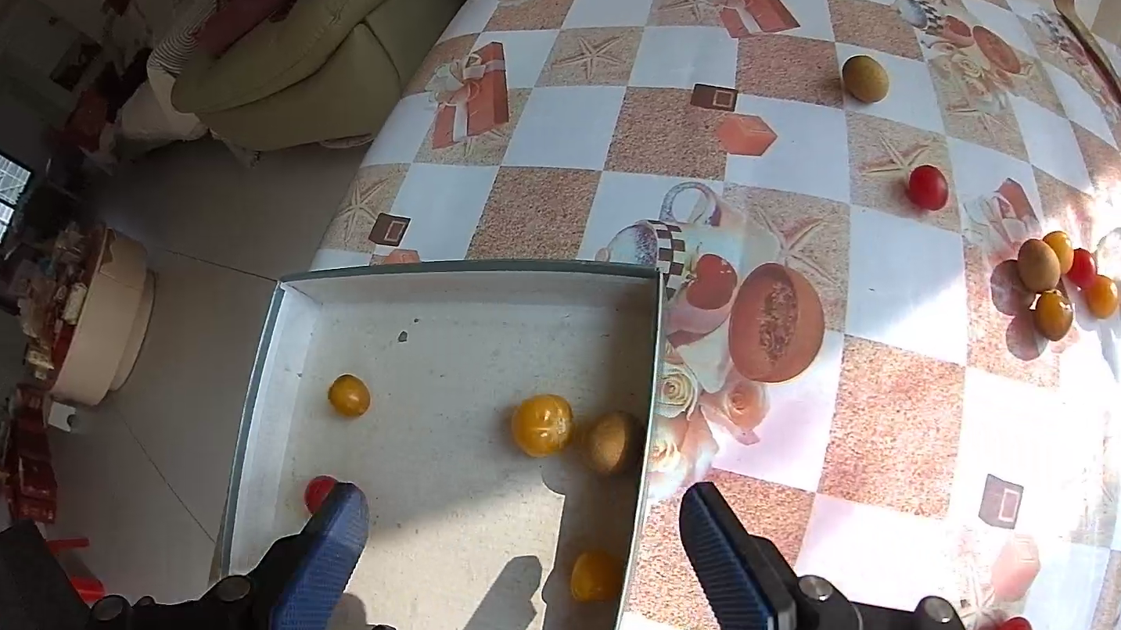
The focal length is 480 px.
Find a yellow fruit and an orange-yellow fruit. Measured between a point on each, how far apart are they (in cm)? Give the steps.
Yellow fruit: at (544, 417), depth ≈ 18.3 cm
Orange-yellow fruit: at (597, 573), depth ≈ 16.5 cm
Offset across the image ≈ 6.0 cm
Depth offset = 18.3 - 16.5 = 1.8 cm
Distance = √(offset across the image² + depth offset²) = √(6.0² + 1.8²) = 6.3 cm
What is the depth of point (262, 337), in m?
0.24
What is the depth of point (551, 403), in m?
0.19
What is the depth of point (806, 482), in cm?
16.0
